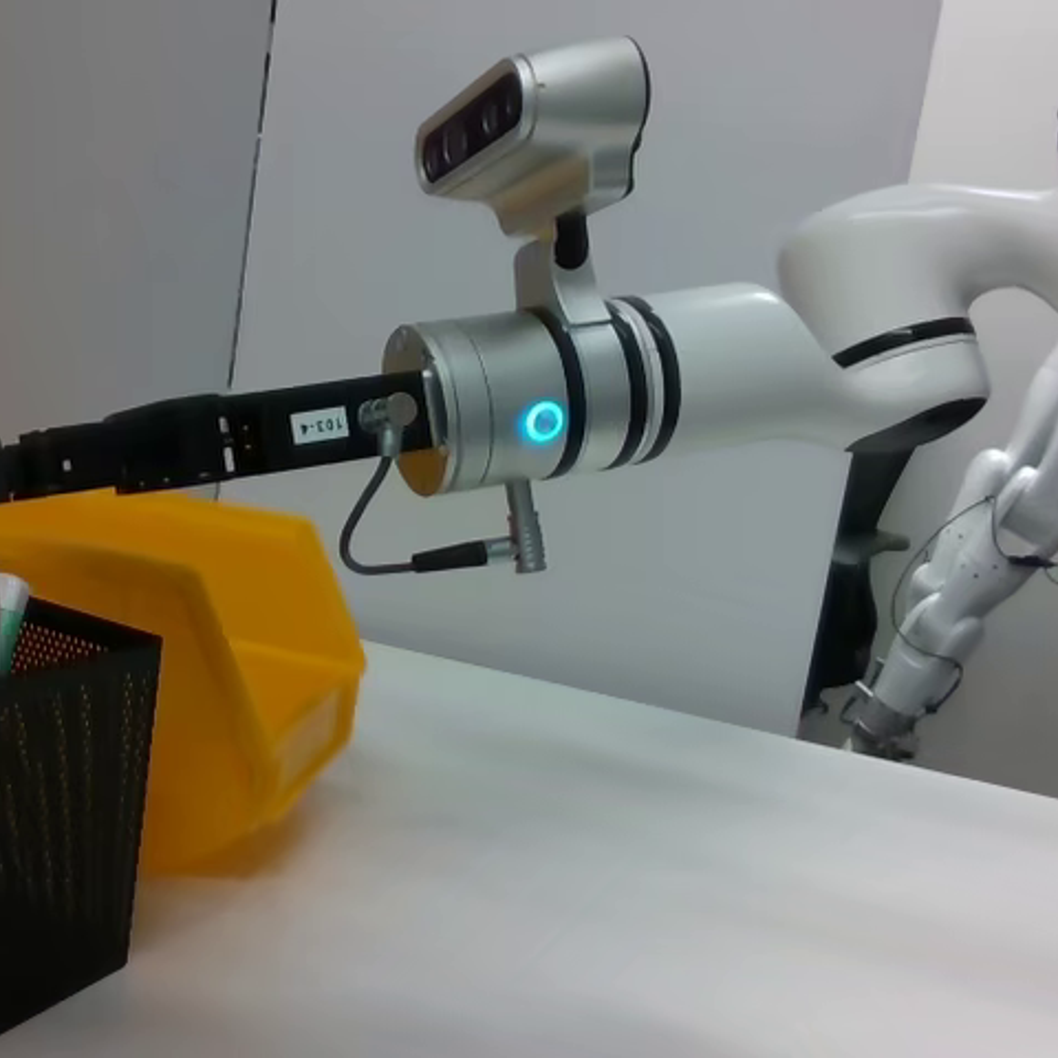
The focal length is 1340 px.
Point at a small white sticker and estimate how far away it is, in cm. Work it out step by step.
Location: (320, 417)
Edge pixels: (291, 430), (348, 421)
Apparent span = √((348 - 291)² + (430 - 421)²) = 58 px
Actual span ≈ 1.7 cm
Distance from the camera = focal length × actual span / apparent span = 1340 × 1.7 / 58 = 39.3 cm
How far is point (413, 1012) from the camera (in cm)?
42.8
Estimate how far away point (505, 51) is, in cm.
83.3
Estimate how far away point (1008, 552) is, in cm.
176.4
